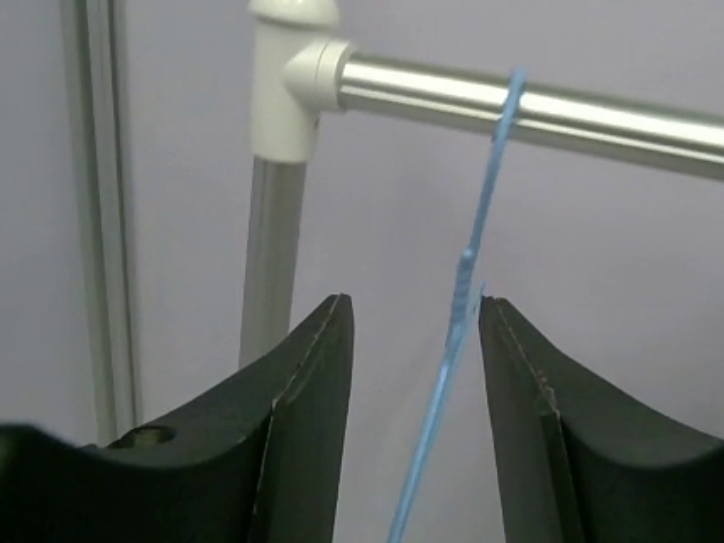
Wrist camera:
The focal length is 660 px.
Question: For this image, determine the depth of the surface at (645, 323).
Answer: Approx. 52.4 cm

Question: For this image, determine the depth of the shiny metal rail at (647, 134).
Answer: Approx. 19.2 cm

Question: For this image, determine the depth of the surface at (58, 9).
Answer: Approx. 47.7 cm

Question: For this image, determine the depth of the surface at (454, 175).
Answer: Approx. 50.3 cm

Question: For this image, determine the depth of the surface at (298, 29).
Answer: Approx. 22.1 cm

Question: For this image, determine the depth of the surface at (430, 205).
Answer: Approx. 51.8 cm

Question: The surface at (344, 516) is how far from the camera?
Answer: Approx. 68.0 cm

